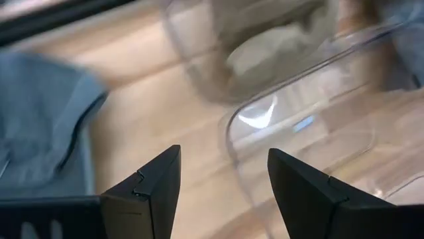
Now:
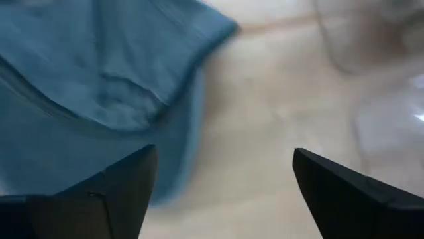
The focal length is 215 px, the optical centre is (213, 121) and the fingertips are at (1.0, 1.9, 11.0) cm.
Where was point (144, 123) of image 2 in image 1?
[51, 173]
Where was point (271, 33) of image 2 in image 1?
[147, 79]
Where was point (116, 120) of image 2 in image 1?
[25, 176]
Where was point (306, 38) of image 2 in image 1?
[175, 78]
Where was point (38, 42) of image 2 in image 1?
out of view
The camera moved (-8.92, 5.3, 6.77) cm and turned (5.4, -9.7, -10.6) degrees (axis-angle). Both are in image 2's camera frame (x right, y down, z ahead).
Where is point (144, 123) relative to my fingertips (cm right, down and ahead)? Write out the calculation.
Same point in image 1: (51, 173)
Lens distortion: small
Without the rotation = (51, 173) rotated by (-5.4, 9.7, 10.6) degrees = (92, 163)
Disparity in x = 92 - 144 = -52 px
Pixels from centre = 92 - 213 = -121 px
Depth = (focal length · move right - pixels from centre · move ahead) / disparity = (215 · (-8.92) - (-121) · 6.77) / (-52) = (-1917.8 - (-819.17)) / (-52) = -1098.63 / (-52) = 21.1 cm
Right of the camera = (x - centre x) · depth / focal length = (144 - 213) · 21.1 / 215 = -6.8 cm
Down from the camera = (y - centre y) · depth / focal length = (123 - 121) · 21.1 / 215 = 0.2 cm
Offset = (right, down, depth) - fingertips = (-6.8, 0.2, 21.1) - (1.0, 1.9, 11.0) = (-7.8, -1.7, 10.1) cm
Is that point where the fingertips would close? no
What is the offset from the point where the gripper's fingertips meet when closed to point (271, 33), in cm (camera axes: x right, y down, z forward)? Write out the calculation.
Same point in image 1: (147, 79)
Lens distortion: small
Without the rotation = (147, 79) rotated by (-5.4, 9.7, 10.6) degrees = (192, 93)
Disparity in x = 192 - 271 = -79 px
Pixels from centre = 192 - 213 = -21 px
Depth = (focal length · move right - pixels from centre · move ahead) / disparity = (215 · (-8.92) - (-21) · 6.77) / (-79) = (-1917.8 - (-142.17)) / (-79) = -1775.63 / (-79) = 22.5 cm
Right of the camera = (x - centre x) · depth / focal length = (271 - 213) · 22.5 / 215 = 6.1 cm
Down from the camera = (y - centre y) · depth / focal length = (33 - 121) · 22.5 / 215 = -9.2 cm
Offset = (right, down, depth) - fingertips = (6.1, -9.2, 22.5) - (1.0, 1.9, 11.0) = (5.1, -11.1, 11.5) cm
Is that point where the fingertips would close? no
